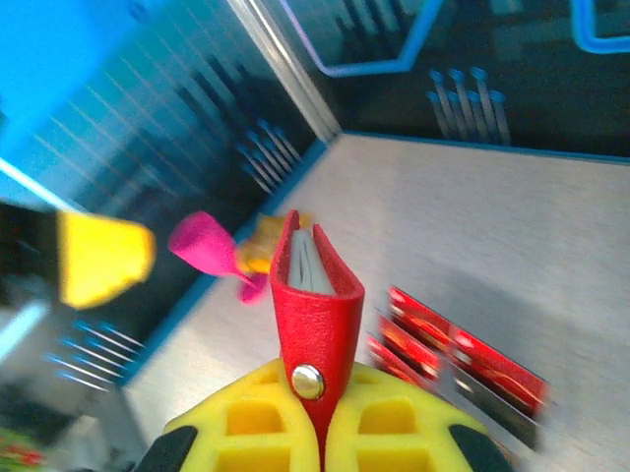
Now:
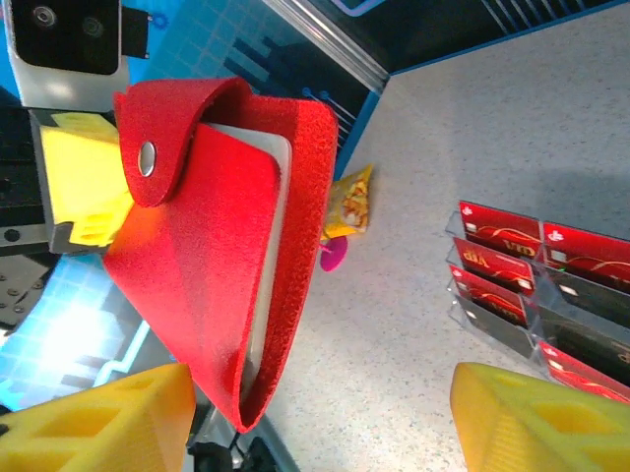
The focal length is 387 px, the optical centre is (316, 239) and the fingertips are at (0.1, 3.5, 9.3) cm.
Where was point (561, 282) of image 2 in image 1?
[460, 378]
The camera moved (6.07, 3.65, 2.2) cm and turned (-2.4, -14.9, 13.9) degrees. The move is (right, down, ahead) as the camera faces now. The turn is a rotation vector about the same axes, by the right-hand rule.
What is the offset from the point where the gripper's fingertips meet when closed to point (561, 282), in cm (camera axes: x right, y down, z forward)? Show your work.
Match in image 1: (460, 378)
Lens distortion: small
Corrected for the turn = (460, 378) rotated by (2.4, 14.9, -13.9) degrees = (620, 323)
Disparity in x = 620 - 561 = 59 px
Pixels from centre = 620 - 316 = 304 px
Depth = (focal length * move right - pixels from centre * move ahead) / disparity = (387 * 6.07 - 304 * 2.2) / 59 = (2349.09 - 668.8) / 59 = 1680.29 / 59 = 28.5 cm
Right of the camera ~ 18.3 cm
Down from the camera ~ 3.2 cm
From the fingertips = (right, down, depth) - fingertips = (18.3, 3.2, 28.5) - (0.1, 3.5, 9.3) = (18.2, -0.3, 19.2) cm
Would closing now pinch that exact spot? no
